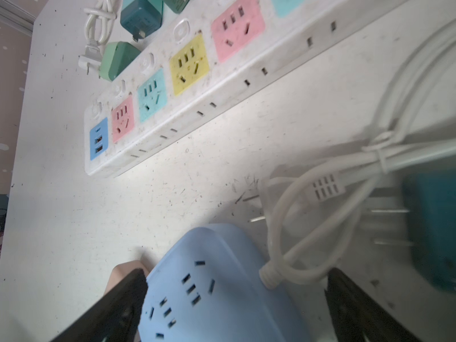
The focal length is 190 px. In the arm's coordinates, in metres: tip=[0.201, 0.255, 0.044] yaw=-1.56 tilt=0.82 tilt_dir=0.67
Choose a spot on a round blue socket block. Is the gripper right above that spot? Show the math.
Round blue socket block: at (209, 301)
Spot straight below the gripper: (239, 274)
Gap right in the picture ~ -0.015 m
Gap up in the picture ~ -0.013 m
Picture right, in the arm's axes = (cos(yaw), sin(yaw)) = (cos(-1.56), sin(-1.56)) = (0.011, -1.000)
Picture up, in the arm's axes = (-sin(yaw), cos(yaw)) = (1.000, 0.011)
Move = gap right * picture right + gap up * picture up = -0.015 * (0.011, -1.000) + (-0.013) * (1.000, 0.011) = (-0.013, 0.015) m
New position = tip + move = (0.201, 0.255) + (-0.013, 0.015) = (0.188, 0.270) m
Length of the move = sqrt((-0.013)**2 + 0.015**2) = 0.01985 m
Lined up (within 0.02 m)? 0.01985 < 0.02, so yes
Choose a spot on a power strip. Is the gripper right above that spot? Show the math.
Power strip: at (230, 45)
Spot straight below the gripper: (239, 274)
Gap right in the picture ~ -0.009 m
Gap up in the picture ~ 0.129 m
Picture right, in the arm's axes = (cos(yaw), sin(yaw)) = (cos(-1.56), sin(-1.56)) = (0.011, -1.000)
Picture up, in the arm's axes = (-sin(yaw), cos(yaw)) = (1.000, 0.011)
Move = gap right * picture right + gap up * picture up = -0.009 * (0.011, -1.000) + 0.129 * (1.000, 0.011) = (0.129, 0.010) m
New position = tip + move = (0.201, 0.255) + (0.129, 0.010) = (0.330, 0.265) m
Length of the move = sqrt(0.129**2 + 0.010**2) = 0.129 m
Lined up (within 0.02 m)? 0.129 >= 0.02, so no
